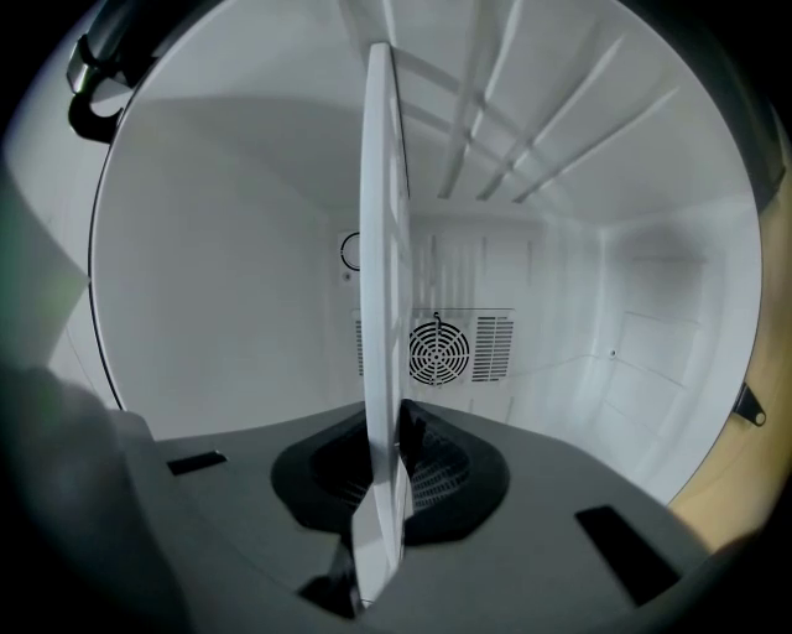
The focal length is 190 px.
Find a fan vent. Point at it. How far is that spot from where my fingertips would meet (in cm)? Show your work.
Where the fingertips would meet: at (385, 402), depth ≈ 10.7 cm
Fan vent: at (436, 351), depth ≈ 20.7 cm
Ahead = object depth - fingertip depth = 20.7 - 10.7 = 10.0 cm
Right of the fingertips ≈ 5.1 cm
Down from the fingertips ≈ -1.1 cm
Straight-line distance = √(ahead² + right² + down²) = √(10.0² + 5.1² + (-1.1)²) = 11.3 cm
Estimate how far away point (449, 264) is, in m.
0.19
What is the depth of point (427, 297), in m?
0.20
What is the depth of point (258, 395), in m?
0.13
